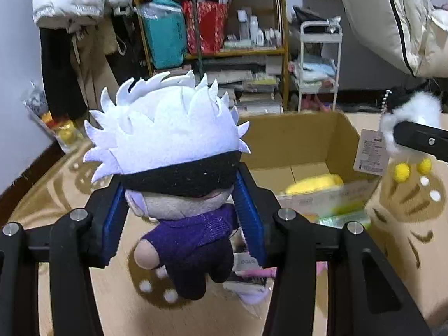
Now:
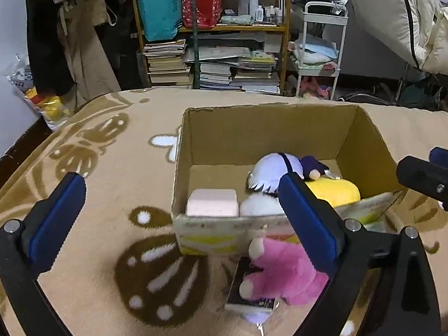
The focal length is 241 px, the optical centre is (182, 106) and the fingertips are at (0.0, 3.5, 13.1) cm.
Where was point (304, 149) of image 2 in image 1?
[295, 155]
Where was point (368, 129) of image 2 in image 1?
[347, 131]
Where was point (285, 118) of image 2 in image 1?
[272, 128]
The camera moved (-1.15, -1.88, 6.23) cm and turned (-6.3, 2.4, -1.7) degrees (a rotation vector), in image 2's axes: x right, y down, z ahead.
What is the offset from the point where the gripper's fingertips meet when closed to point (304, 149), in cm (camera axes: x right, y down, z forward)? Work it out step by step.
Match in image 1: (295, 155)
Lens distortion: too large to triangulate
Estimated depth: about 31.7 cm
Right of the camera: about 18.0 cm
Down from the camera: about 6.3 cm
Offset = (right, down, depth) - fingertips = (18.0, 6.3, 31.7) - (0.0, 3.5, 13.1) = (18.0, 2.8, 18.6) cm
Between the fingers? no
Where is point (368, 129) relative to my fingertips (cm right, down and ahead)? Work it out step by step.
Match in image 1: (347, 131)
Lens distortion: too large to triangulate
Estimated depth: about 24.2 cm
Right of the camera: about 24.1 cm
Down from the camera: about 2.9 cm
Offset = (right, down, depth) - fingertips = (24.1, 2.9, 24.2) - (0.0, 3.5, 13.1) = (24.1, -0.6, 11.1) cm
Between the fingers? no
